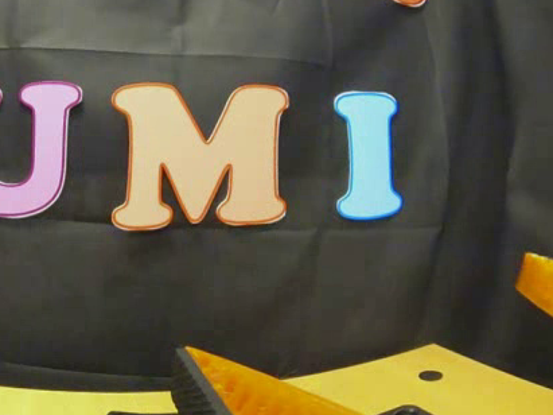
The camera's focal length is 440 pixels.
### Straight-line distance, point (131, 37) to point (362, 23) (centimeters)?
52.3

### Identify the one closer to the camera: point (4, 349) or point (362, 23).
point (4, 349)

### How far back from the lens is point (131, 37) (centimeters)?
72.3

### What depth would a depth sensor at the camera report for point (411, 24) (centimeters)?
93.1

